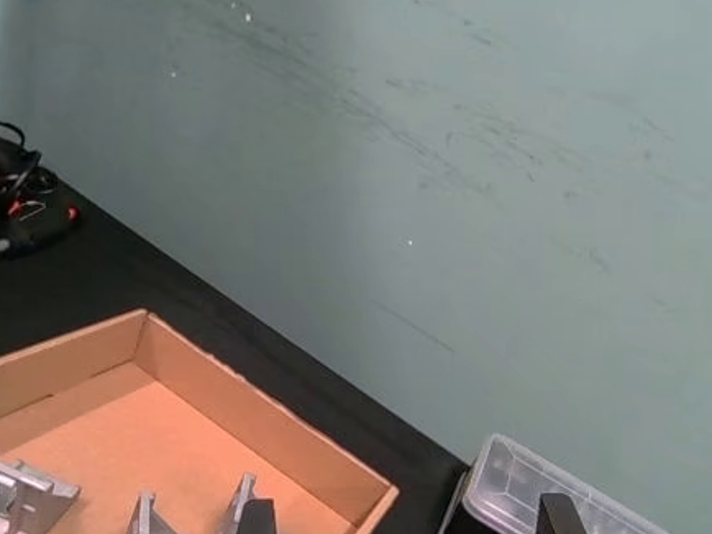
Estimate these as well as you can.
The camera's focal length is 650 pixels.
> Compared with the surface at (x=348, y=276), is the surface at (x=328, y=384) closer to the camera?
Yes.
> The surface at (x=522, y=194) is how far from the camera? Report lengths in cm. Say it as you would aloud.
Seventy centimetres.
> how far is it the surface at (x=384, y=277) to the surface at (x=328, y=384)
Report lengths in cm. Say it as you would aloud.
Thirty-one centimetres.
> Checking: how far is the surface at (x=48, y=110) from my camera right now? Report lengths in cm. Say it as you would aloud.
One hundred one centimetres.
